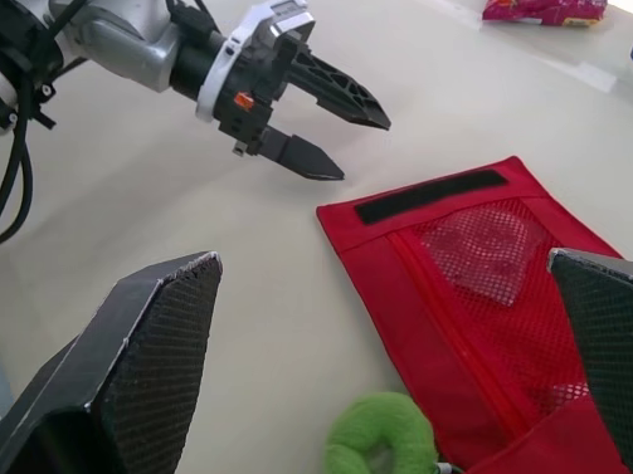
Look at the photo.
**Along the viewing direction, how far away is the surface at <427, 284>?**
318 millimeters

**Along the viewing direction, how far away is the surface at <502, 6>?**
584 millimeters

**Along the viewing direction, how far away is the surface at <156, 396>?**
70 millimeters

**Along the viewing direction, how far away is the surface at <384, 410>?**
254 millimeters

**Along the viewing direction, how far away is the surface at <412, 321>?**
301 millimeters

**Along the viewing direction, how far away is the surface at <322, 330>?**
310 millimeters

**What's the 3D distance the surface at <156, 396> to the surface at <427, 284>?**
265 millimeters

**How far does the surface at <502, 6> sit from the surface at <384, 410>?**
532 millimeters

